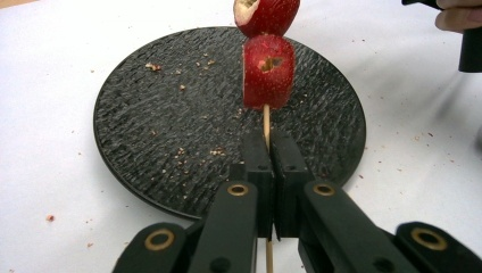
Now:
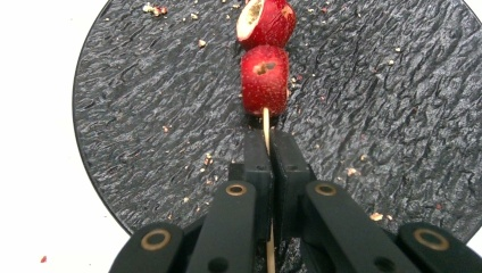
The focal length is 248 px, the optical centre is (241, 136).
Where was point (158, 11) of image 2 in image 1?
[155, 68]
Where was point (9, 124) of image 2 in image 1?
[37, 132]
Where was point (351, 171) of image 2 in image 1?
hidden
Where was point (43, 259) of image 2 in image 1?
[51, 218]
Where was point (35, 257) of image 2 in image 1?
[45, 218]
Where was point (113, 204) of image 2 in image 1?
[116, 169]
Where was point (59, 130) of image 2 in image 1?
[75, 136]
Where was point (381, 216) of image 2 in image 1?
hidden
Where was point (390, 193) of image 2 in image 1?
hidden
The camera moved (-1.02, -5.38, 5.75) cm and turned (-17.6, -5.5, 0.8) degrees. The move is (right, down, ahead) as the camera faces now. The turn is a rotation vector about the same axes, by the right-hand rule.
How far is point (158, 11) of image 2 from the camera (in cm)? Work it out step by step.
Same point in image 1: (155, 68)
Lens distortion: small
With the camera's turn undone = (155, 68) rotated by (17.6, 5.5, -0.8) degrees = (169, -20)
Disparity in y = -20 − 11 = -31 px
Pixels from centre = -20 − 136 = -156 px
Depth = (focal length × move down − pixels from centre × move ahead) ÷ disparity = (248 × (-5.38) − (-156) × 5.75) ÷ (-31) = (-1334.24 − (-897)) ÷ (-31) = -437.24 ÷ (-31) = 14.1 cm
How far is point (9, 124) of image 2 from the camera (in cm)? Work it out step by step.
Same point in image 1: (37, 132)
Lens distortion: small
With the camera's turn undone = (37, 132) rotated by (17.6, 5.5, -0.8) degrees = (65, 59)
Disparity in y = 59 − 124 = -65 px
Pixels from centre = 59 − 136 = -77 px
Depth = (focal length × move down − pixels from centre × move ahead) ÷ disparity = (248 × (-5.38) − (-77) × 5.75) ÷ (-65) = (-1334.24 − (-442.75)) ÷ (-65) = -891.49 ÷ (-65) = 13.7 cm
